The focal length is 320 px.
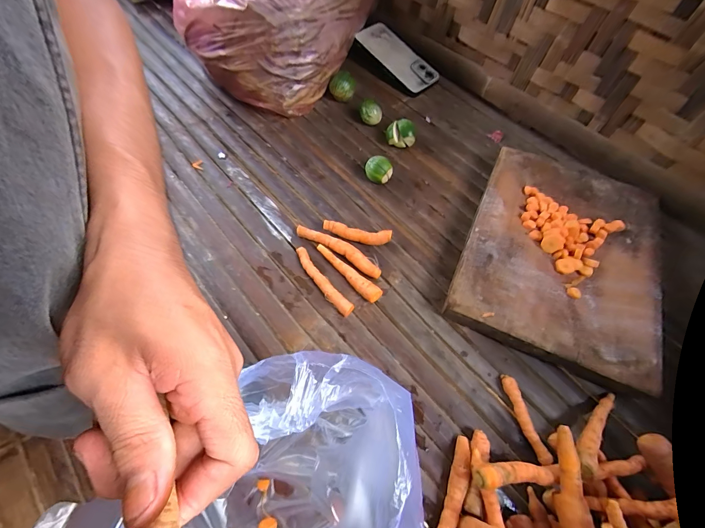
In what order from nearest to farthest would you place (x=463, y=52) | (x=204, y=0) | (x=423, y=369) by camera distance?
(x=423, y=369) → (x=204, y=0) → (x=463, y=52)

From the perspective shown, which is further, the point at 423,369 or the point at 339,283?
the point at 339,283

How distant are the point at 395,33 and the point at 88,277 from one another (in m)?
0.69

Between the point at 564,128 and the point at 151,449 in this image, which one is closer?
the point at 151,449

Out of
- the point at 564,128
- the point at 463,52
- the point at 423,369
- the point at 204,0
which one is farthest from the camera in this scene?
the point at 463,52

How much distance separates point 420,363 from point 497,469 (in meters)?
0.12

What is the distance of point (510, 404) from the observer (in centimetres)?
34.9

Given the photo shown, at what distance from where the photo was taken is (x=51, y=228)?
0.14 metres

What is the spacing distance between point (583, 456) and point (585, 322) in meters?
0.15

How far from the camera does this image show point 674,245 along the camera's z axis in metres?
0.46

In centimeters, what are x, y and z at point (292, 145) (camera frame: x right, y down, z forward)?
(-9.6, -19.2, 52.3)

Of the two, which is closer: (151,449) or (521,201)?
(151,449)

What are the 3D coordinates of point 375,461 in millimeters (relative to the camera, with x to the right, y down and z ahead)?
(21, 175, 287)

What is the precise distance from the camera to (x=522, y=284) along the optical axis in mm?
384

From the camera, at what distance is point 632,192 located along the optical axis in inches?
17.63

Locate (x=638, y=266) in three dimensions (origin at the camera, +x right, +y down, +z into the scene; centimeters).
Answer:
(35.4, 0.3, 40.2)

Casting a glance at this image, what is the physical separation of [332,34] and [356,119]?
12.5 centimetres

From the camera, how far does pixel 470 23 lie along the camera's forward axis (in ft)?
1.76

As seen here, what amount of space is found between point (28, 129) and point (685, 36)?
0.59 meters

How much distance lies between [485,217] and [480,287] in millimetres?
104

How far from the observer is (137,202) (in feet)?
0.56

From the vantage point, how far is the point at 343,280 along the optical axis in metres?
0.41

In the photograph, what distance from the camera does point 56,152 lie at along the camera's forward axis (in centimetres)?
13.3
